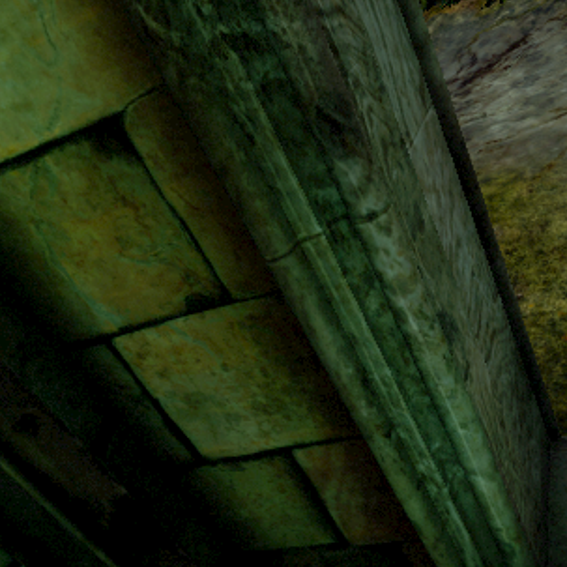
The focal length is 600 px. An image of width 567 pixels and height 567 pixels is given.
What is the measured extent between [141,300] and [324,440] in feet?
1.66

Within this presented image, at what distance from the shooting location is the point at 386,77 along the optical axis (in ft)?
3.90

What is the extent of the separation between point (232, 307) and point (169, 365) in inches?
9.5

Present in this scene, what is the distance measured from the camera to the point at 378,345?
1.13 meters

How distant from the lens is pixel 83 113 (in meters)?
1.06

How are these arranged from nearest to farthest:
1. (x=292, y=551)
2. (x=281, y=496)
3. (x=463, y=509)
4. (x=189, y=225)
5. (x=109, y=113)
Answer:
1. (x=109, y=113)
2. (x=189, y=225)
3. (x=463, y=509)
4. (x=281, y=496)
5. (x=292, y=551)

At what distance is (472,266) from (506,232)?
259 cm

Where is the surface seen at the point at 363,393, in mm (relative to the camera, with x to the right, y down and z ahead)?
(164, 221, 1167)

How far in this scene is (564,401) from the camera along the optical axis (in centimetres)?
259

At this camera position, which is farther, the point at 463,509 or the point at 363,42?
the point at 463,509

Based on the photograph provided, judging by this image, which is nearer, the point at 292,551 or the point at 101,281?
the point at 101,281

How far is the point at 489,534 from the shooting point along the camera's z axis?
1423 millimetres

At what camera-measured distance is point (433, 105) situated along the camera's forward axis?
145 cm

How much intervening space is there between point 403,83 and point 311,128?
43 cm

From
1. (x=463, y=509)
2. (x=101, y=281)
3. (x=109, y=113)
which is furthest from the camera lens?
(x=463, y=509)

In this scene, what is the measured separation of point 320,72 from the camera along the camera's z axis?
895mm

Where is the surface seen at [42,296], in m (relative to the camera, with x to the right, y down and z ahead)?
(-0.48, 0.03, 1.33)

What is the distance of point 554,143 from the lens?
4567 mm

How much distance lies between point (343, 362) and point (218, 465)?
1.84 ft

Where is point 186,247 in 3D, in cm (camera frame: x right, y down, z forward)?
(-17, -6, 116)

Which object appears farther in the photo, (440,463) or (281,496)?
(281,496)

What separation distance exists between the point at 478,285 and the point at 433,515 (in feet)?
1.97

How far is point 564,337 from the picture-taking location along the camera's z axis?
2.91m
